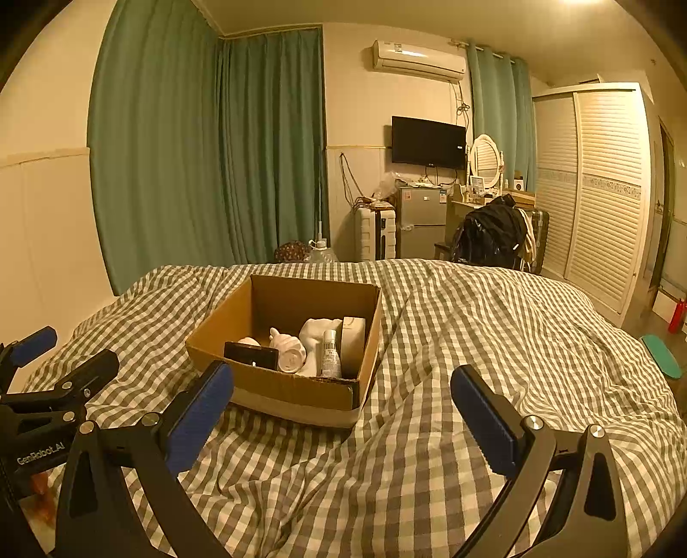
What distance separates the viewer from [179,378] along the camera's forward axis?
0.32 m

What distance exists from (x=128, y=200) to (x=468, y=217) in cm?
170.3

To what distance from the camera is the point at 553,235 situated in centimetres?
203.5

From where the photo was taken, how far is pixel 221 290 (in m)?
0.53

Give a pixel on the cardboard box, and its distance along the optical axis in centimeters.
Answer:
[296,391], 25.3 centimeters

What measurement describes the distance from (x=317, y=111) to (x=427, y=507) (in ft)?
8.07

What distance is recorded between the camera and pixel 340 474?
19.0 centimetres

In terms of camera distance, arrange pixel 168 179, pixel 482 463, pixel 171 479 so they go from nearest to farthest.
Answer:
1. pixel 171 479
2. pixel 482 463
3. pixel 168 179

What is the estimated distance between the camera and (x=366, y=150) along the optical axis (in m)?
2.05

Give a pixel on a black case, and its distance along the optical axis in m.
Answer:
(251, 355), 0.314 m

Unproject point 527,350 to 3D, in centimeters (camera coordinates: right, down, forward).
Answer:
(30.3, 10.4, 35.2)

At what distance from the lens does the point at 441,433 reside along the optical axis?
17.9cm

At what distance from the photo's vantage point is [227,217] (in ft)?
7.01

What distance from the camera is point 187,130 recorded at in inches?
49.30

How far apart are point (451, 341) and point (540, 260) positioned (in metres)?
2.61

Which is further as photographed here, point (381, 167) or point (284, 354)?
point (381, 167)

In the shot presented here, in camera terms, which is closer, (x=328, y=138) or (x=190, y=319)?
(x=190, y=319)

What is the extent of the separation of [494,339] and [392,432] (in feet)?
0.69

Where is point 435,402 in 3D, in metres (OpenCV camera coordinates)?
(0.084, 0.105, 0.217)

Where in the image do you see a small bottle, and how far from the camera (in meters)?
[331,354], 0.331 meters
